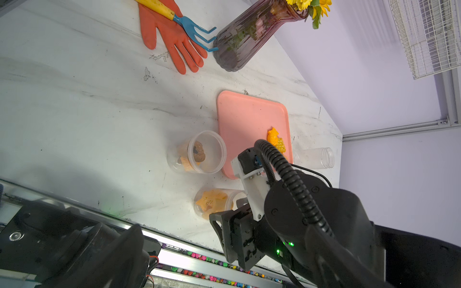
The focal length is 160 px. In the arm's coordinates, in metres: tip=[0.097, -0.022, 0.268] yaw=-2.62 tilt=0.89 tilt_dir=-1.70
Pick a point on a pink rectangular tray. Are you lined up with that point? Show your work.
Pink rectangular tray: pixel (248, 115)
Going straight down, the gripper lands at: (142, 195)
Error right in the image ≈ 0.268 m
Error up in the image ≈ 0.199 m
Image right, in the arm's axes = (cos(yaw), sin(yaw)) = (cos(-2.62), sin(-2.62)) = (-0.867, -0.498)
Image up, in the arm's axes = (-sin(yaw), cos(yaw)) = (0.498, -0.867)
Move = error right × image right + error up × image up = 0.268 × (-0.867, -0.498) + 0.199 × (0.498, -0.867) = (-0.133, -0.306) m
Goal = tip + move = (0.097, -0.022) + (-0.133, -0.306) = (-0.036, -0.328) m
Length of the move = √((-0.133)² + (-0.306)²) = 0.334 m
Lined up (within 0.02 m)? 0.334 ≥ 0.02, so no
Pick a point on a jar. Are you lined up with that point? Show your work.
Jar: pixel (244, 36)
Going straight down, the gripper lands at: (142, 195)
Error right in the image ≈ 0.157 m
Error up in the image ≈ 0.320 m
Image right, in the arm's axes = (cos(yaw), sin(yaw)) = (cos(-2.62), sin(-2.62)) = (-0.867, -0.498)
Image up, in the arm's axes = (-sin(yaw), cos(yaw)) = (0.498, -0.867)
Move = error right × image right + error up × image up = 0.157 × (-0.867, -0.498) + 0.320 × (0.498, -0.867) = (0.023, -0.356) m
Goal = tip + move = (0.097, -0.022) + (0.023, -0.356) = (0.120, -0.378) m
Length of the move = √(0.023² + (-0.356)²) = 0.357 m
Lined up (within 0.02 m)? 0.357 ≥ 0.02, so no
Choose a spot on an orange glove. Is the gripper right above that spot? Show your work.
Orange glove: pixel (173, 34)
Going straight down, the gripper lands at: (142, 195)
Error right in the image ≈ 0.028 m
Error up in the image ≈ 0.317 m
Image right, in the arm's axes = (cos(yaw), sin(yaw)) = (cos(-2.62), sin(-2.62)) = (-0.867, -0.498)
Image up, in the arm's axes = (-sin(yaw), cos(yaw)) = (0.498, -0.867)
Move = error right × image right + error up × image up = 0.028 × (-0.867, -0.498) + 0.317 × (0.498, -0.867) = (0.134, -0.289) m
Goal = tip + move = (0.097, -0.022) + (0.134, -0.289) = (0.231, -0.311) m
Length of the move = √(0.134² + (-0.289)²) = 0.319 m
Lined up (within 0.02 m)? 0.319 ≥ 0.02, so no
